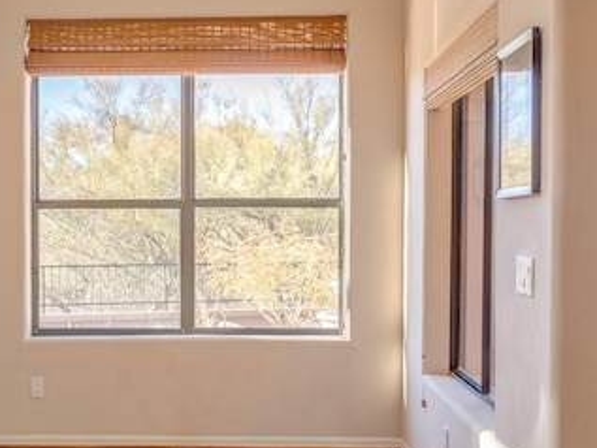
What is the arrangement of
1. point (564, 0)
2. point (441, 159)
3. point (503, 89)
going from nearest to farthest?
point (564, 0) → point (503, 89) → point (441, 159)

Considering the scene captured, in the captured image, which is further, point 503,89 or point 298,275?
point 298,275

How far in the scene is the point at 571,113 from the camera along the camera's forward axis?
2276 millimetres

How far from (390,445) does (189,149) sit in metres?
1.96

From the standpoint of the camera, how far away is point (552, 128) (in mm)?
2308

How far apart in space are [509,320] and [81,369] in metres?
2.66

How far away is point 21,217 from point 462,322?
239 cm

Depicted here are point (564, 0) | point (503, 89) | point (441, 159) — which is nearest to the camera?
point (564, 0)

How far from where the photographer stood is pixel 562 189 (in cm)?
227

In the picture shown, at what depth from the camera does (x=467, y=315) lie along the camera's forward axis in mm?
3852

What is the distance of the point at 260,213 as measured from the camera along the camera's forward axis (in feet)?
15.6

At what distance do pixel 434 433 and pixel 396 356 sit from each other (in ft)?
2.95

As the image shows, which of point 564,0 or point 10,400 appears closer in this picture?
point 564,0

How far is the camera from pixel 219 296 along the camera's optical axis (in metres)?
4.76

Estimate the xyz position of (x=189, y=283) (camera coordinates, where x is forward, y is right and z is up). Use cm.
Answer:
(474, -61, -33)

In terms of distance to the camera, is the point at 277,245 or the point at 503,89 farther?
the point at 277,245

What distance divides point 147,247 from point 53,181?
2.13 feet

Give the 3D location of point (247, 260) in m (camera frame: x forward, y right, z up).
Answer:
(4.76, -0.29, -0.21)

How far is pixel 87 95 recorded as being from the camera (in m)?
4.71

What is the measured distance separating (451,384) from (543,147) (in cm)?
171

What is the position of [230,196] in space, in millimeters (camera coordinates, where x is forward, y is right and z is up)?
(4754, -382, 152)

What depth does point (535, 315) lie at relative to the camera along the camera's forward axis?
244 cm

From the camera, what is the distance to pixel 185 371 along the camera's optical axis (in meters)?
4.61
